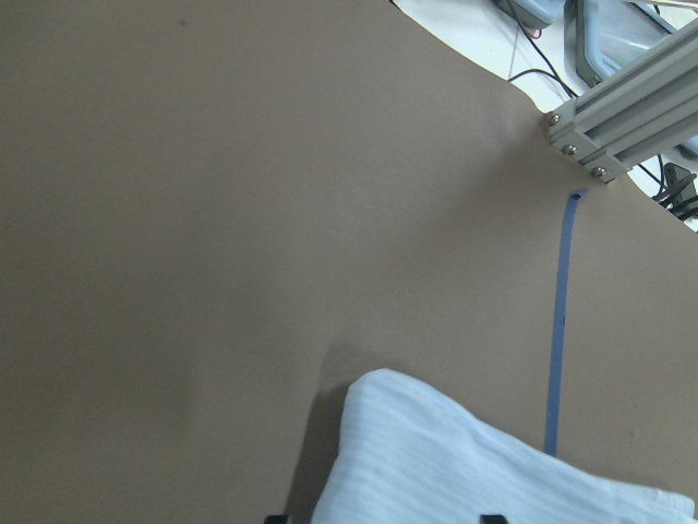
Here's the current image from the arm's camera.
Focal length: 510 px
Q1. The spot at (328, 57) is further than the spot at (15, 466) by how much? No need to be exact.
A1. 5 in

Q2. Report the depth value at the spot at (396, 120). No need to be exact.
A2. 12 in

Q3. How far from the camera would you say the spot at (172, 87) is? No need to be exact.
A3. 10 in

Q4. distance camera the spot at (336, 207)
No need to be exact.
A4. 11 in

